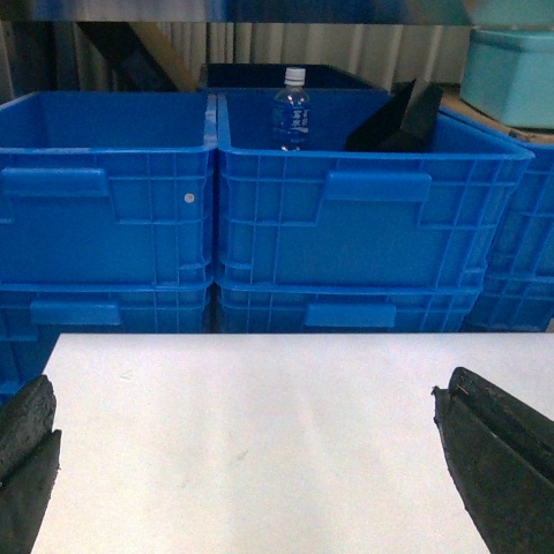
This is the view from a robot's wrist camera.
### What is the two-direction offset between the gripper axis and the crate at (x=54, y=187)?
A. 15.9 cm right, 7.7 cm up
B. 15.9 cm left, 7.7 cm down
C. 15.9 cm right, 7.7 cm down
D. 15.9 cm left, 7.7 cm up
B.

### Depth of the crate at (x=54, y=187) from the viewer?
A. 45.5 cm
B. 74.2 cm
A.

